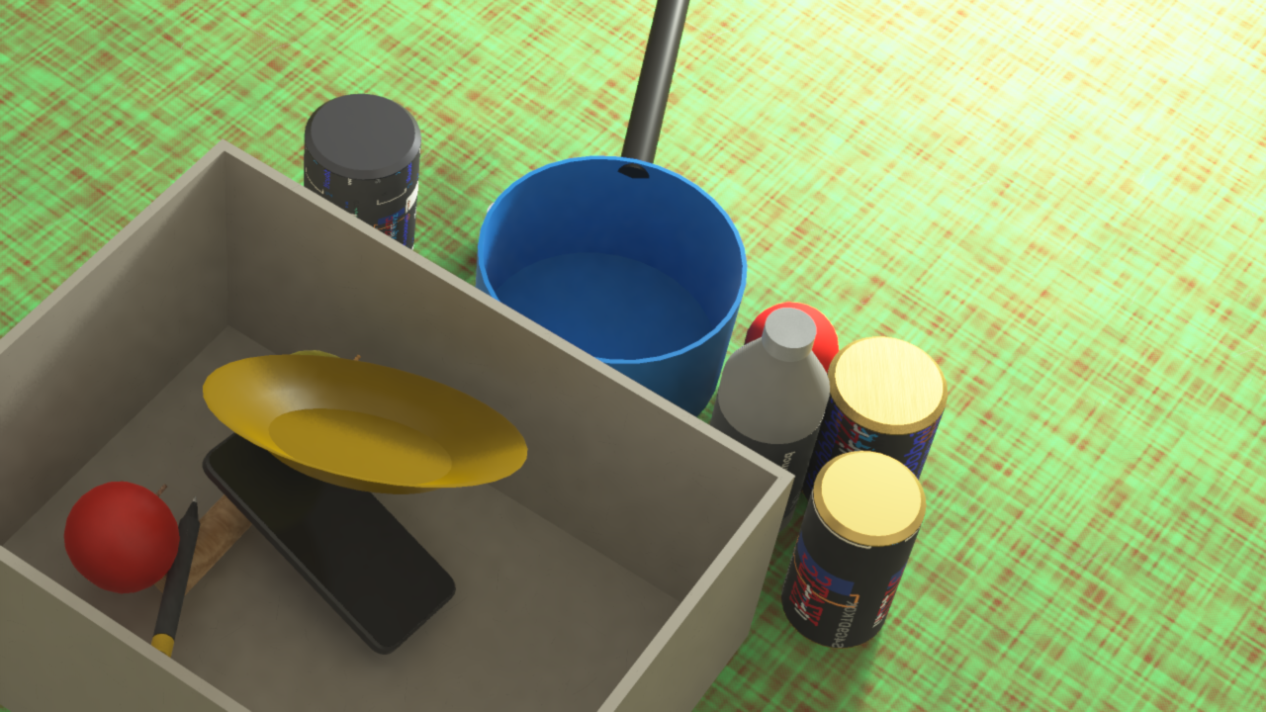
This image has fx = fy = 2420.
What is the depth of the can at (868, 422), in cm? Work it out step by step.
Real size ≈ 6.7 cm
Edge pixels: (824, 413), (933, 437)
Size in the image = sqrt((933 - 824)^2 + (437 - 413)^2) = 112 px
Distance from the camera = focal length * real size / size in the image = 2420 * 6.7 / 112 = 144.8 cm
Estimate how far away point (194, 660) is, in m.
1.415
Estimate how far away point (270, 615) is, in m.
1.439
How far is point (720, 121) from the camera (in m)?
1.734
